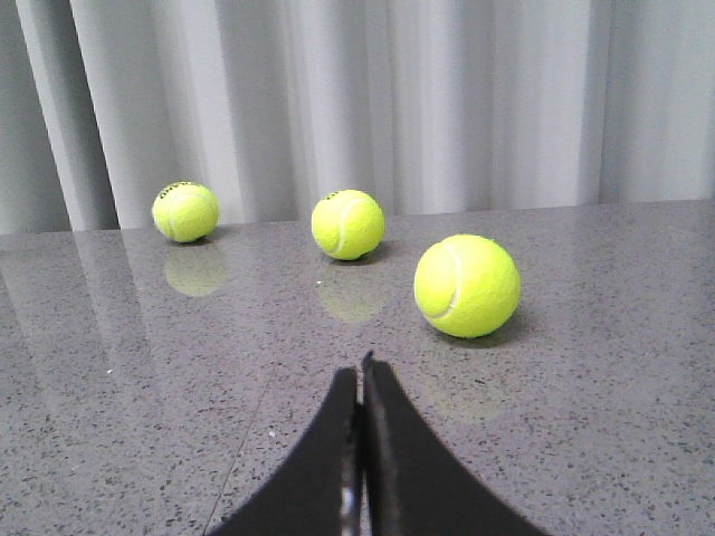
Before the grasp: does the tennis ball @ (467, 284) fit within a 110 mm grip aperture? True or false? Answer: True.
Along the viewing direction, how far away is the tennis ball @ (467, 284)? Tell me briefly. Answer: The camera is 331 mm from the tennis ball @ (467, 284).
